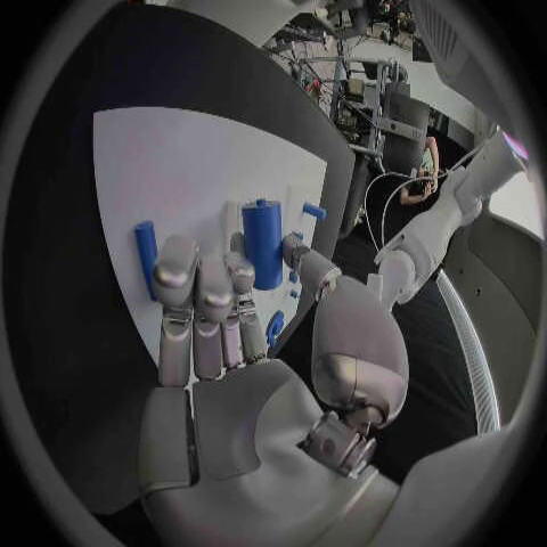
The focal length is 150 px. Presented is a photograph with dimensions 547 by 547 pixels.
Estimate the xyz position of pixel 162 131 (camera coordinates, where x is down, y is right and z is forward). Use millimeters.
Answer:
(-82, -78, 77)

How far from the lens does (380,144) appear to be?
2.791 ft

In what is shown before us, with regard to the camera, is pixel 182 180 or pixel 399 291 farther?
pixel 399 291

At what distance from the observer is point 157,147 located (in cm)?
7.9

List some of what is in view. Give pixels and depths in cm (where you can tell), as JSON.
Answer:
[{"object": "cylinder", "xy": [263, 242]}, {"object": "blue peg", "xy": [146, 258], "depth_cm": 8.8}]

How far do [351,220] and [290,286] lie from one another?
1.317 m

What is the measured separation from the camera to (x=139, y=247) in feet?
0.278

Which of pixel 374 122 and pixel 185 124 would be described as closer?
pixel 185 124

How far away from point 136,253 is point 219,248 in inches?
3.38

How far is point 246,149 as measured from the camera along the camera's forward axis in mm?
143

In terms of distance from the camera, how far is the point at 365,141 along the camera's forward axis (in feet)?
3.263

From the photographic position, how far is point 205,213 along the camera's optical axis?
13.4 cm

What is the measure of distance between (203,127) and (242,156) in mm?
50

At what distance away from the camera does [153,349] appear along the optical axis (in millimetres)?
129

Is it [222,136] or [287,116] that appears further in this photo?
[287,116]

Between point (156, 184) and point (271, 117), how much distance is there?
145 millimetres

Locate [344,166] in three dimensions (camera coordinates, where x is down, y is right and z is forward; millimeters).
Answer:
(-294, 261, 447)

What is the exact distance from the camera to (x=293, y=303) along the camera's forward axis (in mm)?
451
